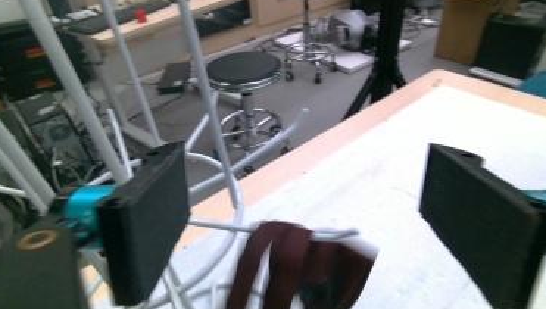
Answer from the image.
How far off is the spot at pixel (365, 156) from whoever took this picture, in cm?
50.5 cm.

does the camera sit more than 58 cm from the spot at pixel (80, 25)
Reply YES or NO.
YES.

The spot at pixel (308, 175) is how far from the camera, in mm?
481 mm.

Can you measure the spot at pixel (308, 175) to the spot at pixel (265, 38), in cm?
270.8 cm.

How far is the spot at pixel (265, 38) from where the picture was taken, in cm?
294.8 cm.

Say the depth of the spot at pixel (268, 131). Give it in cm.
166.7 cm.

